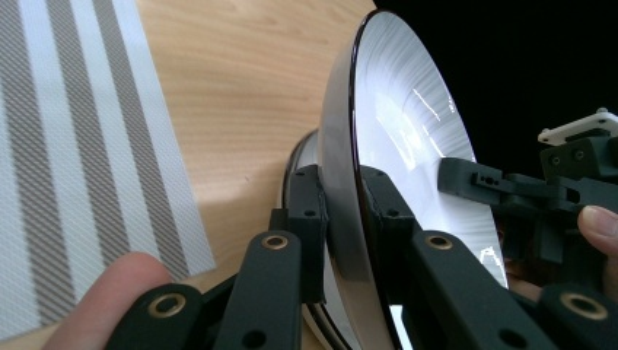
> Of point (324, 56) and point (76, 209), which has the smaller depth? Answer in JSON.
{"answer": "point (76, 209)"}
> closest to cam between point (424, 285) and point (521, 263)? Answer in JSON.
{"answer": "point (424, 285)"}
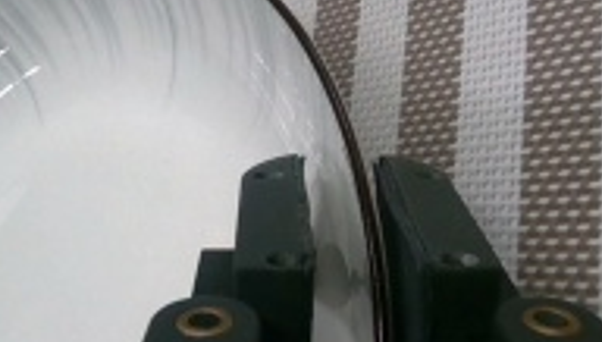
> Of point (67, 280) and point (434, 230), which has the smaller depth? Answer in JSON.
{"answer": "point (434, 230)"}
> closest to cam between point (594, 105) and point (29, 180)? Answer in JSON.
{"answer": "point (594, 105)"}
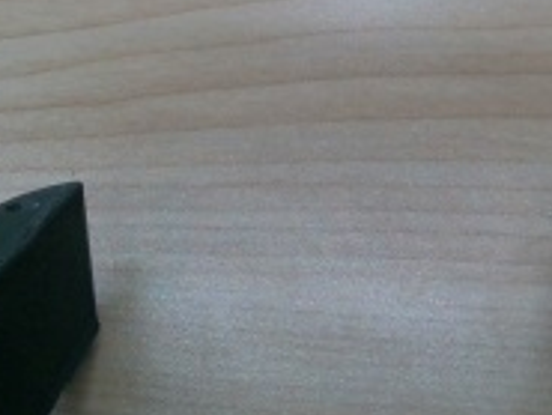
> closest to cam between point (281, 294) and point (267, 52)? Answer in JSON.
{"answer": "point (281, 294)"}
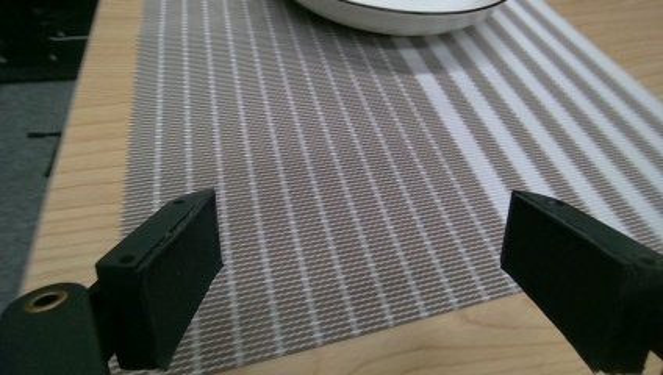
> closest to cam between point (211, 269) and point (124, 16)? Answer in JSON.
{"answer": "point (211, 269)"}
